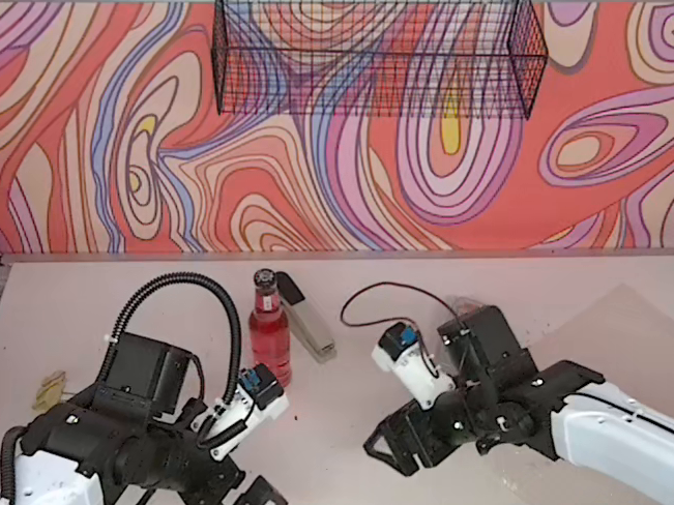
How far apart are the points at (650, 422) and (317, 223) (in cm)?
73.4
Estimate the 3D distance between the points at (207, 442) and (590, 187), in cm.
77.0
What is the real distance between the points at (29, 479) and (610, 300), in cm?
92.8
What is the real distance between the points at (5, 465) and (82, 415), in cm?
7.6
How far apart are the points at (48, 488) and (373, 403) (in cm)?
59.1
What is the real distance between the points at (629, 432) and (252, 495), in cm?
33.1
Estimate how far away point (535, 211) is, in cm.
120.9
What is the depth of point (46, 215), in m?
1.20
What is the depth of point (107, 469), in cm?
54.9
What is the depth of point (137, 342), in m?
0.64
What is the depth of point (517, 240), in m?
1.26
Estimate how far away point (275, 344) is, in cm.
99.9
